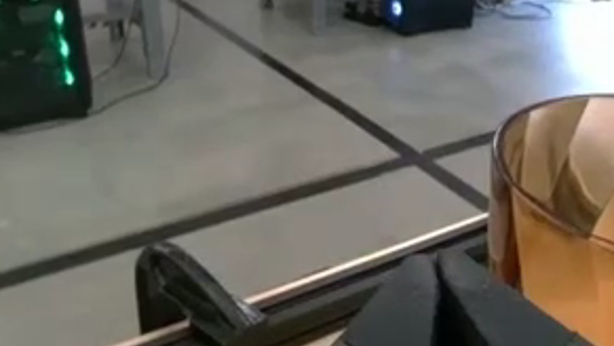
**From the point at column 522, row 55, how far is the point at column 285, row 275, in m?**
Best guess: 2.09 m.

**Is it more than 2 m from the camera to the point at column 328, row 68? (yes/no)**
yes

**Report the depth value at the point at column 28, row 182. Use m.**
2.25 m or so.

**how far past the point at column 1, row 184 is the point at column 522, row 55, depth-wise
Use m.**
The gap is 1.10 m.

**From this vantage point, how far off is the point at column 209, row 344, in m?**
0.31 m.

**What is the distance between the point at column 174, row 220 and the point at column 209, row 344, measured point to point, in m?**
Straight line: 1.75 m.

